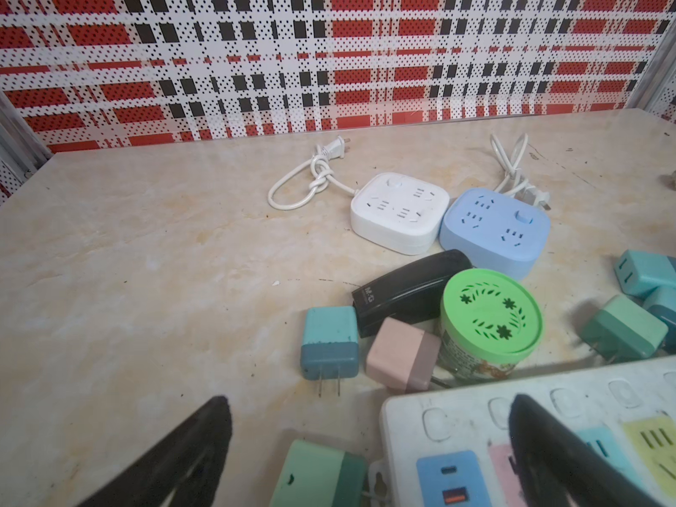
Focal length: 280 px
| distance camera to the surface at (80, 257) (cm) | 32.5 |
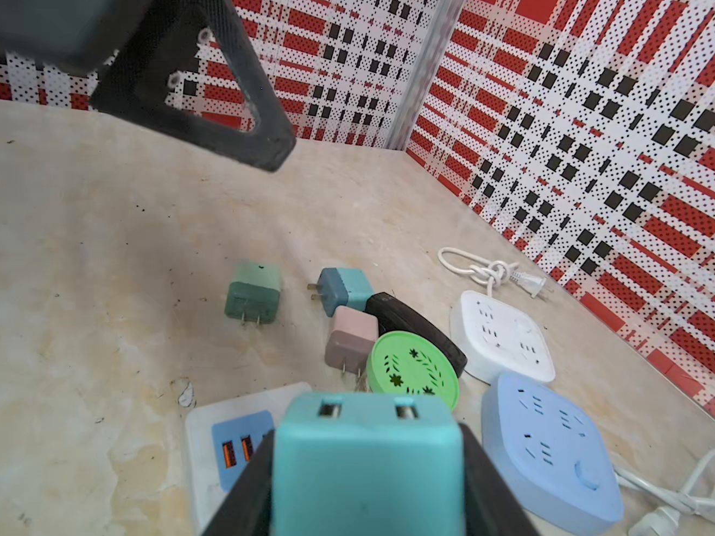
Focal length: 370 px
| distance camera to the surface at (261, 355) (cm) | 29.0 |
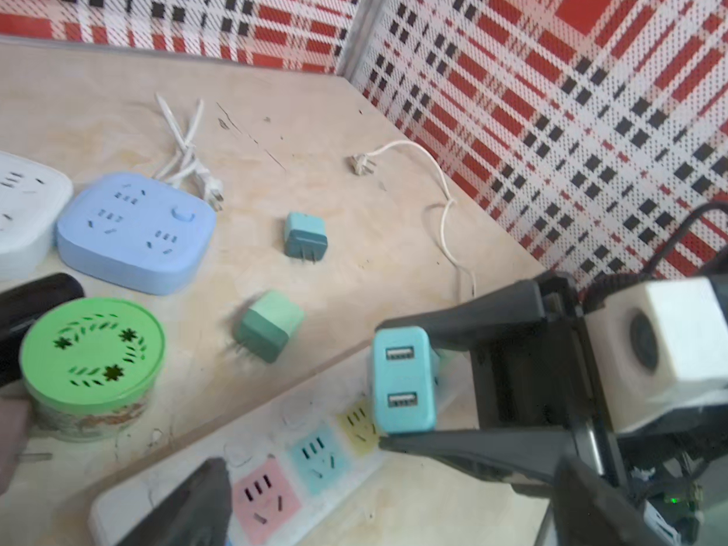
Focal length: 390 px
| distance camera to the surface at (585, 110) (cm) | 62.7 |
